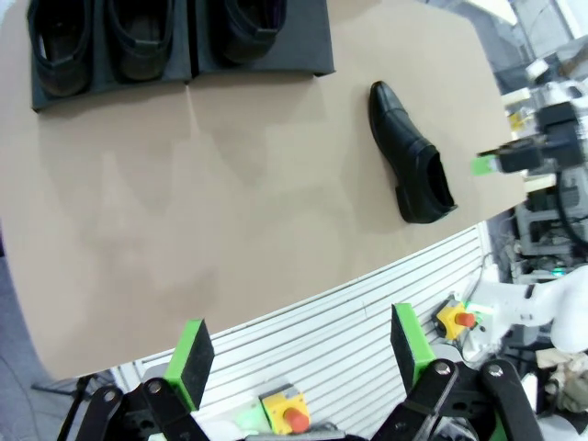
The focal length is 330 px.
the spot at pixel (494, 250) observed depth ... 216.7 centimeters
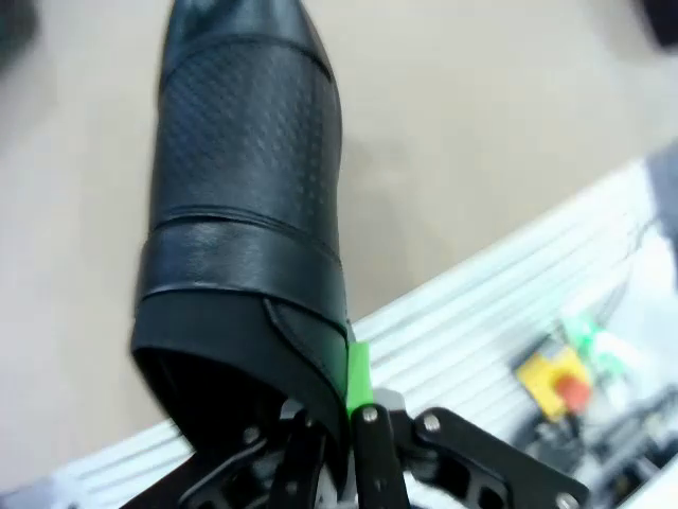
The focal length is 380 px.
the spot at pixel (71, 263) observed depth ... 25.4 centimeters
